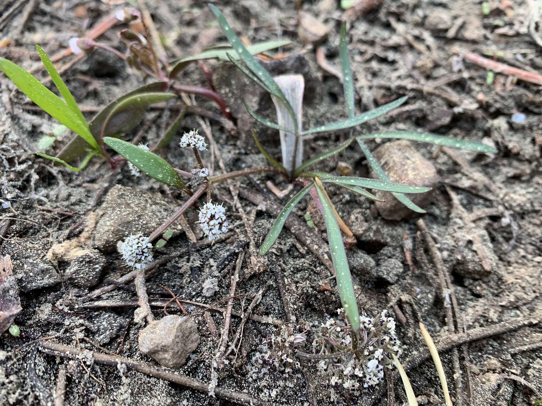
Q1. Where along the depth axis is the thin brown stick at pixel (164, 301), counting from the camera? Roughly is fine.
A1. Around 0.13 meters.

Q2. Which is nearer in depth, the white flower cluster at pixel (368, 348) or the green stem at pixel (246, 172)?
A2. The white flower cluster is nearer.

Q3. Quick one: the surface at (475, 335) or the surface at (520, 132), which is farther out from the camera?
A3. That would be the surface at (520, 132).

